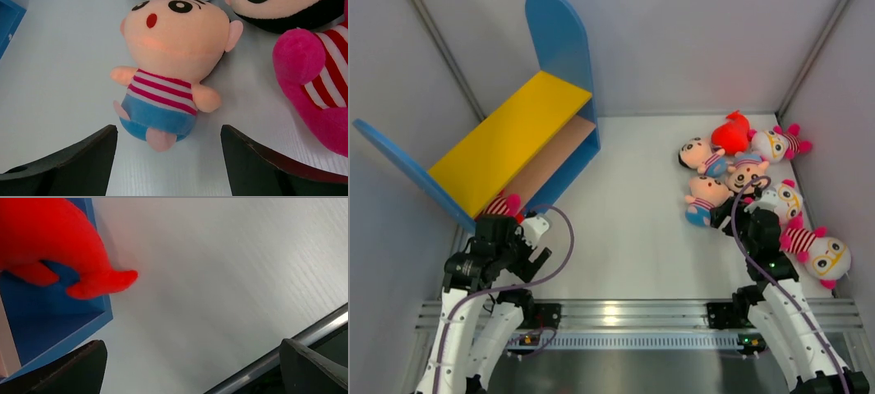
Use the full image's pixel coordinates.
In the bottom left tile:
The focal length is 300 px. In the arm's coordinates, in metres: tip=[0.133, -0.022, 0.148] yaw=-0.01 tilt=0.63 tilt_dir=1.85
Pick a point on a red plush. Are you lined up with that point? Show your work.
Red plush: pixel (34, 234)
Spot straight below the gripper: (224, 290)
Error right in the picture ≈ -0.137 m
Error up in the picture ≈ 0.053 m
Picture right, in the arm's axes = (cos(yaw), sin(yaw)) = (cos(-0.01), sin(-0.01)) = (1.000, -0.010)
Picture up, in the arm's axes = (-sin(yaw), cos(yaw)) = (0.010, 1.000)
Move = error right * picture right + error up * picture up = -0.137 * (1.000, -0.010) + 0.053 * (0.010, 1.000) = (-0.136, 0.054) m
Target = tip + move = (0.133, -0.022) + (-0.136, 0.054) = (-0.003, 0.032) m
Distance to move = sqrt((-0.136)^2 + 0.054^2) = 0.146 m
Lined up (within 0.02 m)? 0.146 >= 0.02, so no
